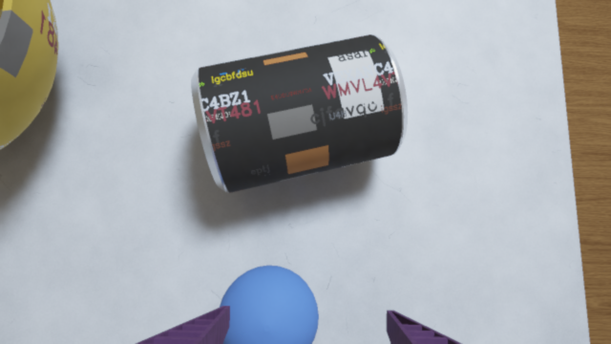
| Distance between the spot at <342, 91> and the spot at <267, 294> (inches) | 4.4 |
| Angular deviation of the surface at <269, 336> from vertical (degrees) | 81 |
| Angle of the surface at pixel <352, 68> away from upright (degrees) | 80 |
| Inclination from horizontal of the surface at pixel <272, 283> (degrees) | 48 |
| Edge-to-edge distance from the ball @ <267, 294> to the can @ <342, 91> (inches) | 1.8 |
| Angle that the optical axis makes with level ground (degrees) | 79 |
